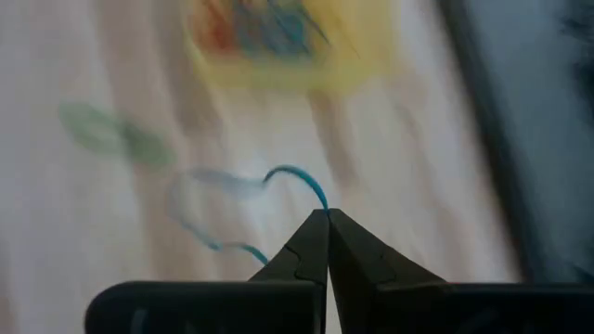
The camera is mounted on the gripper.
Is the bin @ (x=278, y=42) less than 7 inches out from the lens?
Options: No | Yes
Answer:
No
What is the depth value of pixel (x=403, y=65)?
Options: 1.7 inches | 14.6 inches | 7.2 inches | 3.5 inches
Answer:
14.6 inches
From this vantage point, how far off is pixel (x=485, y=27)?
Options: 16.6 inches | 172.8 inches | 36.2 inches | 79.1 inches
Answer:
16.6 inches
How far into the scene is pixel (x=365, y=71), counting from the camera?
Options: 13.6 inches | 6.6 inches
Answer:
13.6 inches
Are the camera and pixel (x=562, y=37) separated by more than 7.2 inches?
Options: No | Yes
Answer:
Yes
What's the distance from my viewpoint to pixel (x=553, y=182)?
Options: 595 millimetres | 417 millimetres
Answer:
417 millimetres
